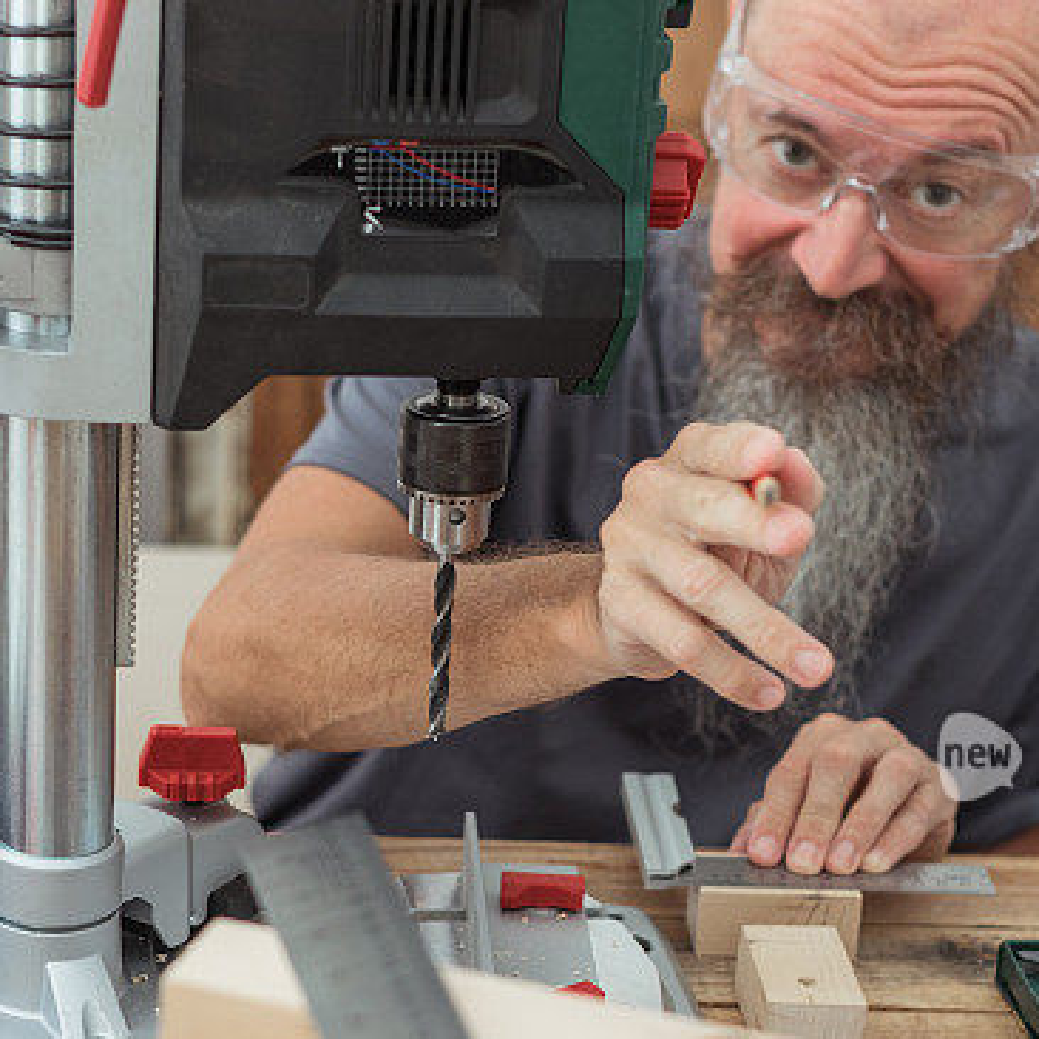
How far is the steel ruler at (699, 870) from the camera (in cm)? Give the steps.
Edges: (635, 858), (979, 865)
Real size ≈ 22.5 cm
Size in pixels = sqrt((979 - 635)^2 + (865 - 858)^2) = 344 px
Focal length ≈ 2050 px
Distance from the camera = focal length * real size / size in pixels = 2050 * 22.5 / 344 = 134.1 cm
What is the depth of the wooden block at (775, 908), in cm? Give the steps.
Edges: (687, 922), (862, 922)
Real size ≈ 10.9 cm
Size in pixels = 862 - 687 = 175 px
Distance from the camera = focal length * real size / size in pixels = 2050 * 10.9 / 175 = 127.7 cm
